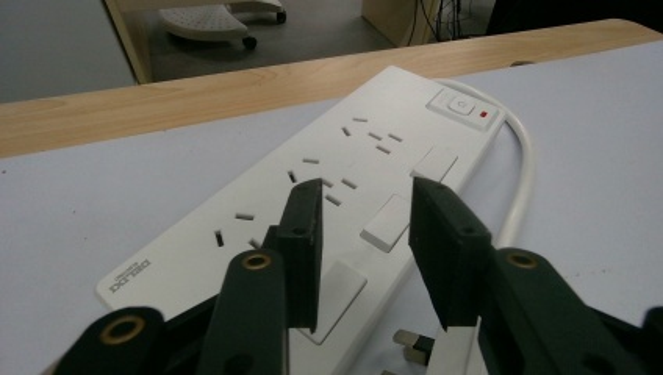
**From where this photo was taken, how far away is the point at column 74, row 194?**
Approximately 177 millimetres

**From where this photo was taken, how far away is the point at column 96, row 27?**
Approximately 1006 millimetres

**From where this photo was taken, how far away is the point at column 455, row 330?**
Approximately 97 millimetres

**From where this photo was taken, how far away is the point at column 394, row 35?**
Approximately 1652 millimetres

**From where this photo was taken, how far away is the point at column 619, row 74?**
Approximately 299 millimetres

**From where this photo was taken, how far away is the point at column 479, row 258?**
Approximately 73 millimetres

